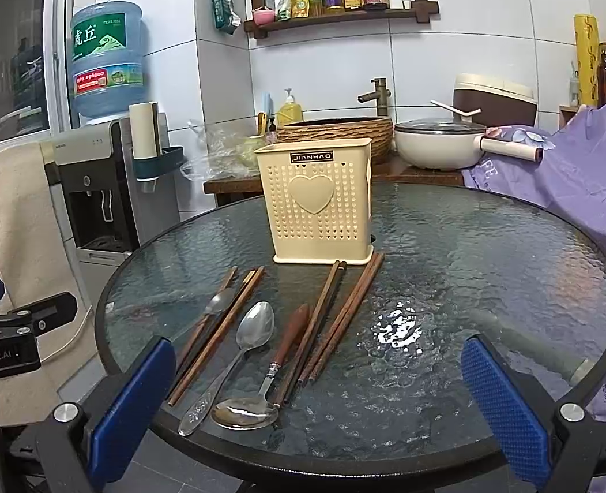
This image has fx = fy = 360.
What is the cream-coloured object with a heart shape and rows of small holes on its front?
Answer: It is a plastic utensil holder.
Report the depth value at the steel spoon at 253,329. Roughly is fine. Reply in plain English.
Answer: Roughly 319 mm.
The point at 225,277 is how far from the camera? Roughly is fine. Reply in plain English.
Answer: Approximately 453 mm.
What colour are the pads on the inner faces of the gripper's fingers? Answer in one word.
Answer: Blue
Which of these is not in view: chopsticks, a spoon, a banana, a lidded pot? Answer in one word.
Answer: Banana
Need the camera-distance difference: the point at 230,57 minus the point at 243,286. Roughly is fine. Reply in plain English.
Answer: Roughly 783 mm farther from the camera.
Is the wooden-handled spoon at 282,353 further away from the camera than the point at 214,37? Yes or no?
Answer: no
